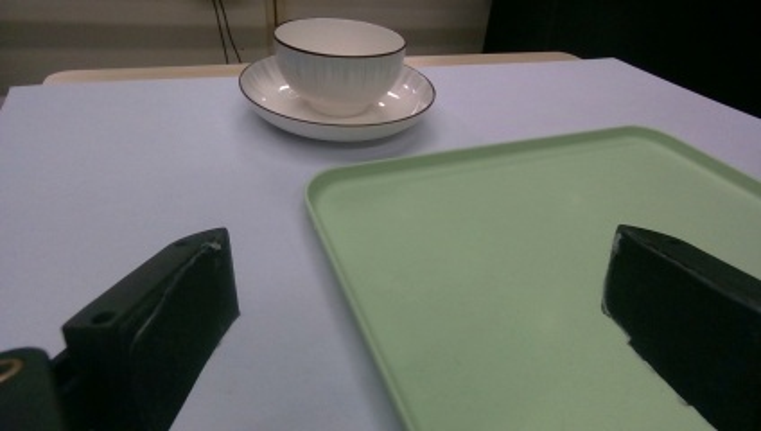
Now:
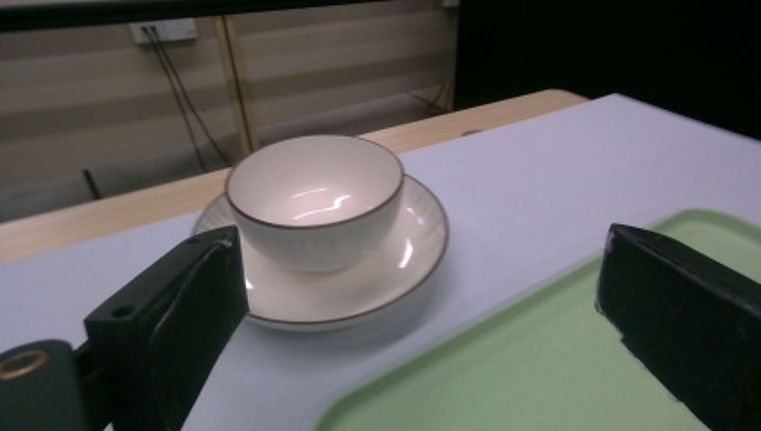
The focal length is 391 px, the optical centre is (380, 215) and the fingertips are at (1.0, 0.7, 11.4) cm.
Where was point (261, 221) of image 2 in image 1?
[297, 48]
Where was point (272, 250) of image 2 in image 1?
[301, 74]
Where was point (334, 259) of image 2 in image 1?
[345, 92]
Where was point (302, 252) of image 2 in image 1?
[323, 78]
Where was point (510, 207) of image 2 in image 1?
[492, 108]
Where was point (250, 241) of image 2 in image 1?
[284, 69]
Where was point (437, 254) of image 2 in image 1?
[422, 108]
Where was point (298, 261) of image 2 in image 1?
[319, 87]
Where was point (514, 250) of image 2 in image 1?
[486, 130]
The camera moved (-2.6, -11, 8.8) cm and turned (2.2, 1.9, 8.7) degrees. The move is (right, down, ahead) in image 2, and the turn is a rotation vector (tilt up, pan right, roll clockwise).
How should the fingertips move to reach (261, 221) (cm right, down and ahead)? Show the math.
Same point in image 1: (297, 48)
Lens distortion: small
With the camera's turn undone = (297, 48) rotated by (-2.2, -1.9, -8.7) degrees = (262, 79)
Shift in y = 79 − 221 = -142 px
Pixels from centre = 79 − 215 = -136 px
Depth = (focal length × move down − pixels from centre × move ahead) / shift = (391 × (-11) − (-136) × 8.8) / (-142) = (-4301 − (-1196.8)) / (-142) = -3104.2 / (-142) = 21.9 cm
Right of the camera = (x − centre x) × depth / focal length = (261 − 380) × 21.9 / 391 = -6.7 cm
Down from the camera = (y − centre y) × depth / focal length = (221 − 215) × 21.9 / 391 = 0.3 cm
Offset = (right, down, depth) − fingertips = (-6.7, 0.3, 21.9) − (1.0, 0.7, 11.4) = (-7.7, -0.4, 10.5) cm
Would the fingertips close on that exact spot? no
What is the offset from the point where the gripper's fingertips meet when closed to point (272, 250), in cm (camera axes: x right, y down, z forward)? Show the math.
Same point in image 1: (301, 74)
Lens distortion: small
With the camera's turn undone = (301, 74) rotated by (-2.2, -1.9, -8.7) degrees = (269, 104)
Shift in y = 104 − 250 = -146 px
Pixels from centre = 104 − 215 = -111 px
Depth = (focal length × move down − pixels from centre × move ahead) / shift = (391 × (-11) − (-111) × 8.8) / (-146) = (-4301 − (-976.8)) / (-146) = -3324.2 / (-146) = 22.8 cm
Right of the camera = (x − centre x) × depth / focal length = (272 − 380) × 22.8 / 391 = -6.3 cm
Down from the camera = (y − centre y) × depth / focal length = (250 − 215) × 22.8 / 391 = 2.0 cm
Offset = (right, down, depth) − fingertips = (-6.3, 2.0, 22.8) − (1.0, 0.7, 11.4) = (-7.3, 1.3, 11.4) cm
Would the fingertips close on that exact spot? no
